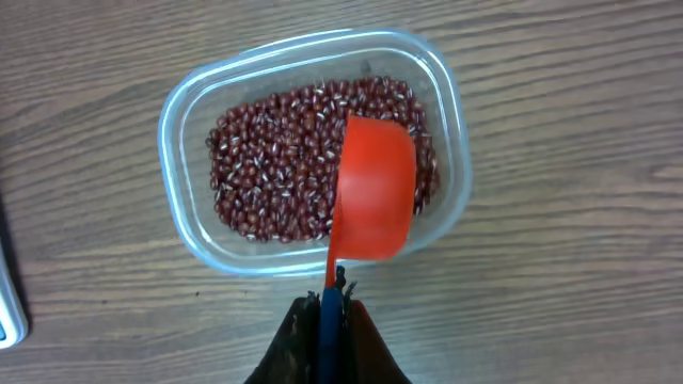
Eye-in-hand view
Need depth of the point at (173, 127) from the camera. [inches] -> 7.2
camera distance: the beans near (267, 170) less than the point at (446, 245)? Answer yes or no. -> Yes
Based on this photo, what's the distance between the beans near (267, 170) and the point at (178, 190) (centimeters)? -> 5.0
